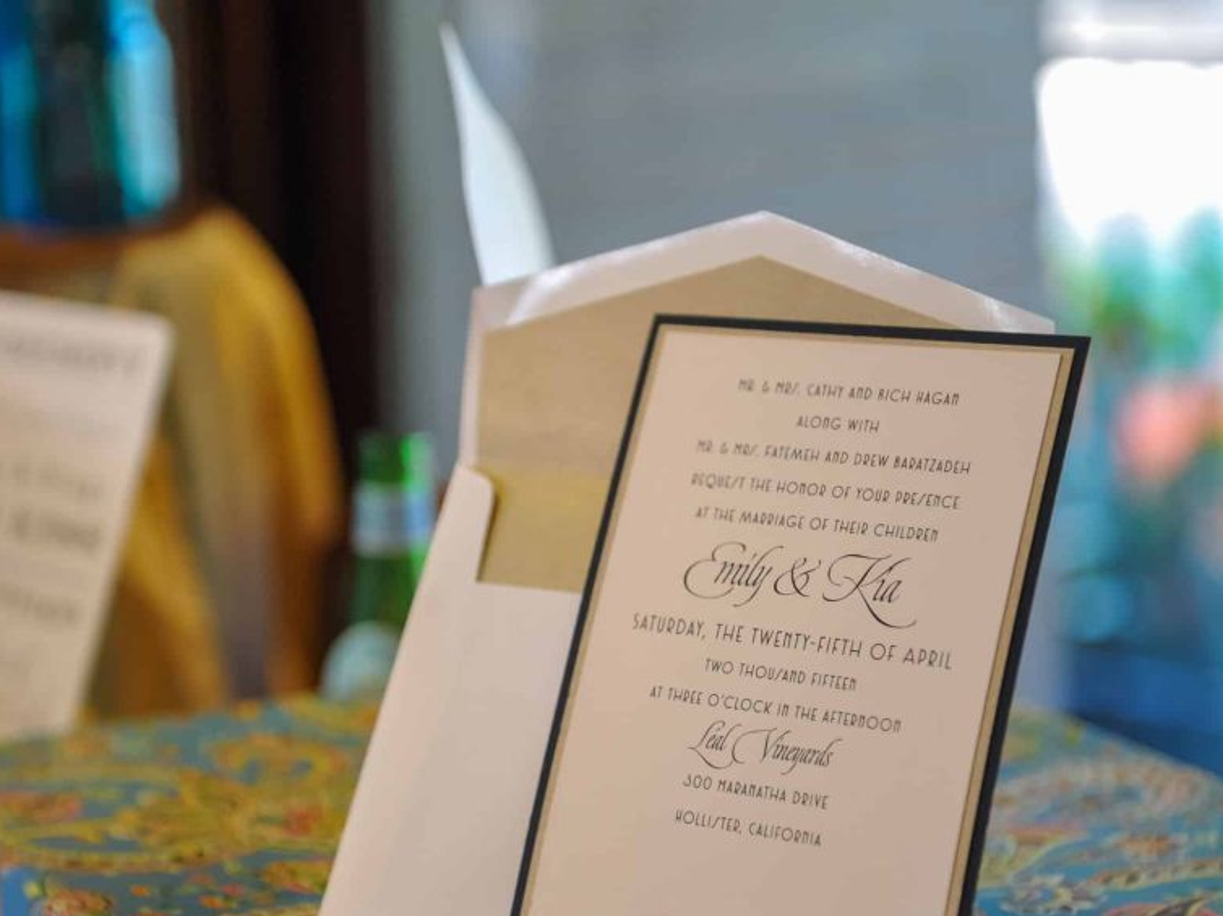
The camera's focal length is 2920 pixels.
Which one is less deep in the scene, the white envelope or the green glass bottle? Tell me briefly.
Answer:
The white envelope.
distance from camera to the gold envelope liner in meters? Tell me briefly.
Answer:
Estimated at 0.766 m.
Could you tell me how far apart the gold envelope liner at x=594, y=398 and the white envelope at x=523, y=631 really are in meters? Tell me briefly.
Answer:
0.065 m
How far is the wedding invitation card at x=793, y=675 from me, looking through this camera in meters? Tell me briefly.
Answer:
Roughly 0.699 m.
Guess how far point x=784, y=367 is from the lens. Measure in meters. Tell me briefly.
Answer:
Estimated at 0.728 m.
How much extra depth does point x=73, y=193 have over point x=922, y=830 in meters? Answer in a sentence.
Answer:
Point x=73, y=193 is farther by 0.696 m.
